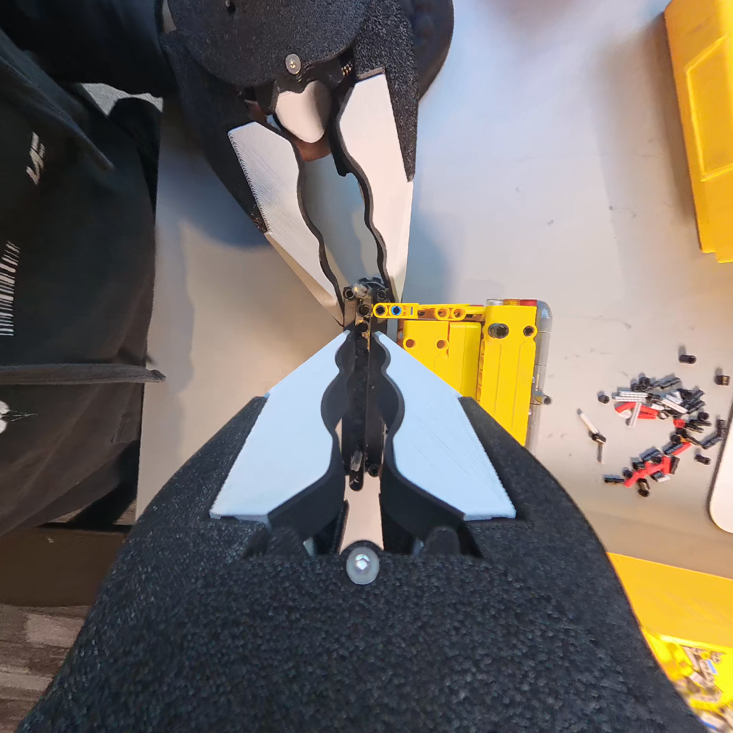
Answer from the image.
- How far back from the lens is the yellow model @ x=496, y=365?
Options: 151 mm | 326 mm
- 151 mm
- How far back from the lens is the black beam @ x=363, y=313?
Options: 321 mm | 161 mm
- 161 mm
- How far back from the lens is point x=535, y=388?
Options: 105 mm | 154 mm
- 154 mm
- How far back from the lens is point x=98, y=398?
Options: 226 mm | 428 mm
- 226 mm
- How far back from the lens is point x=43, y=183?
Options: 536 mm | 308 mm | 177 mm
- 177 mm
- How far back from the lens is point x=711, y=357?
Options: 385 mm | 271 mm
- 271 mm
